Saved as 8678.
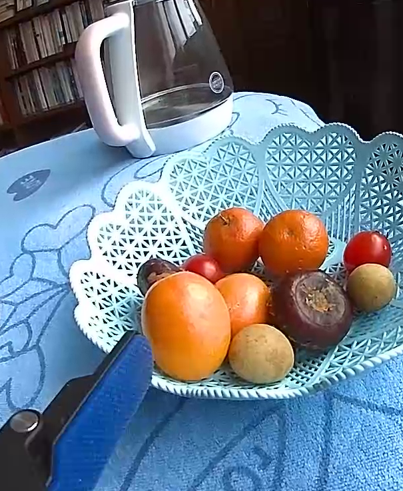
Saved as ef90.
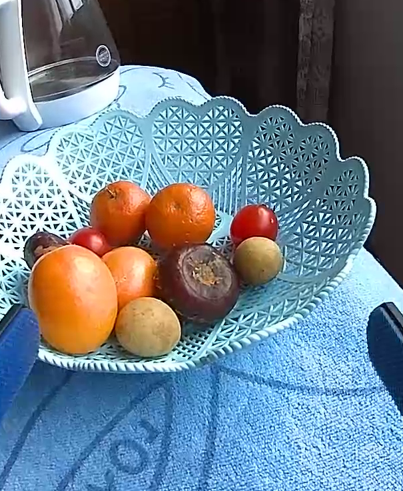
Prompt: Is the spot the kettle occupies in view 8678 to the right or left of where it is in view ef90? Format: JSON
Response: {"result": "right"}

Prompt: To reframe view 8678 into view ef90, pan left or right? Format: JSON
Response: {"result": "right"}

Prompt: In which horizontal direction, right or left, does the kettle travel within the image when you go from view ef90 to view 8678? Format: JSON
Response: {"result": "right"}

